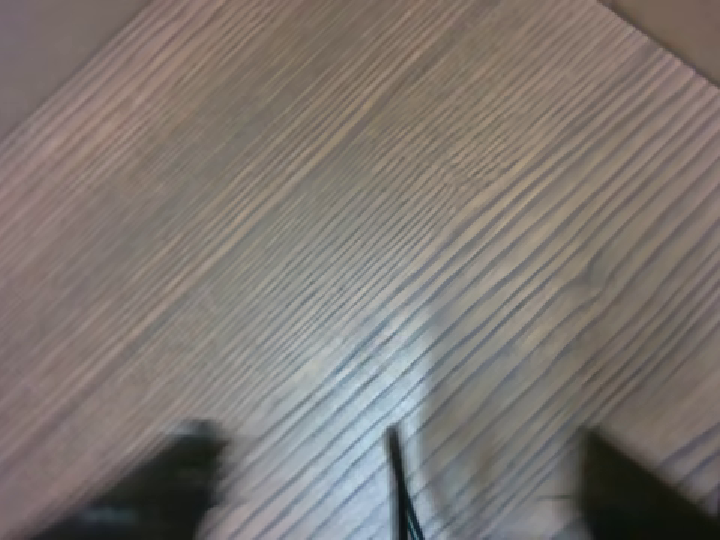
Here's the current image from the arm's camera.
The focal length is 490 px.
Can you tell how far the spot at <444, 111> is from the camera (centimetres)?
25.7 cm
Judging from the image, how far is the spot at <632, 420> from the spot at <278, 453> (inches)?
6.6 in
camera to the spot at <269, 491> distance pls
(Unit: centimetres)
24.4 cm
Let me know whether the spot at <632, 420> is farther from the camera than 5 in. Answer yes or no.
yes
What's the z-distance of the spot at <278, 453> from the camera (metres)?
0.246 m
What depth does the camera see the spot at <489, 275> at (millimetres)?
235 mm
